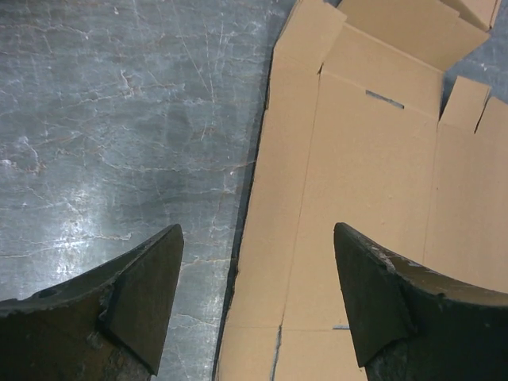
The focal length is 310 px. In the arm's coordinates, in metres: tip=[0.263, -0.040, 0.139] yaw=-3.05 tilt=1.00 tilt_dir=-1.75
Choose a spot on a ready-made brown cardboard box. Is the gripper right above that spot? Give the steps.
Ready-made brown cardboard box: at (360, 151)
Where the gripper would land: (197, 222)
Gap right in the image ≈ 0.179 m
Gap up in the image ≈ 0.074 m
Image right, in the arm's axes = (cos(yaw), sin(yaw)) = (cos(-3.05), sin(-3.05)) = (-0.996, -0.091)
Image up, in the arm's axes = (-sin(yaw), cos(yaw)) = (0.091, -0.996)
Move = gap right × image right + gap up × image up = 0.179 × (-0.996, -0.091) + 0.074 × (0.091, -0.996) = (-0.172, -0.090) m
Goal = tip + move = (0.263, -0.040) + (-0.172, -0.090) = (0.091, -0.130) m
Distance to move = √((-0.172)² + (-0.090)²) = 0.194 m
Lined up (within 0.02 m)? 0.194 ≥ 0.02, so no
